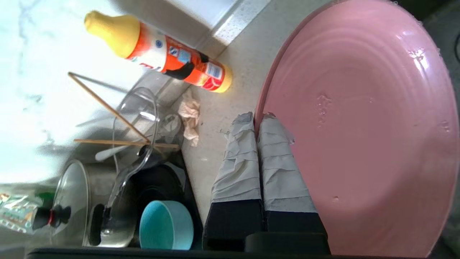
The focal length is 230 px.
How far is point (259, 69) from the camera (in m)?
0.403
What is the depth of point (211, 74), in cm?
40.8
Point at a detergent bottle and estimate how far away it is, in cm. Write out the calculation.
Pixel: (161, 54)
Opposite edges: (85, 15), (227, 89)
Apparent size = √((227 − 85)² + (89 − 15)²) = 160 px
Actual size ≈ 24.3 cm
Depth = focal length × actual size ÷ apparent size = 230 × 24.3 ÷ 160 = 34.9 cm
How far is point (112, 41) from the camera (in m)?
0.298
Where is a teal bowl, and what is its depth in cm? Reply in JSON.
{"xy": [165, 224], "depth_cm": 47.1}
